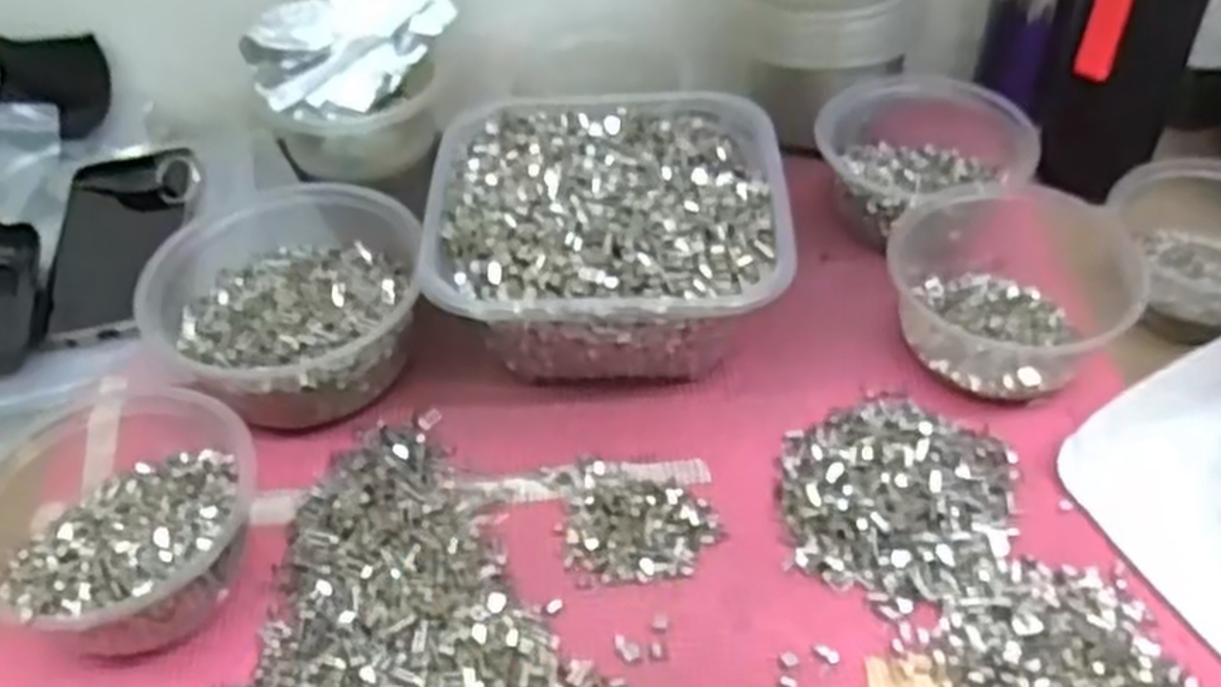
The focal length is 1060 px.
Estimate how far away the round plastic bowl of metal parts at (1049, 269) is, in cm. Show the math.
Endpoints: (890, 280), (1148, 280)
Actual span ~ 13.0 cm
Span in pixels = 1148 - 890 = 258 px
Distance = focal length * actual span / span in pixels = 1060 * 13.0 / 258 = 53.4 cm
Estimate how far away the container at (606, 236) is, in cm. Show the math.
Endpoints: (420, 245), (797, 245)
Actual span ~ 19.9 cm
Span in pixels = 797 - 420 = 377 px
Distance = focal length * actual span / span in pixels = 1060 * 19.9 / 377 = 56.0 cm
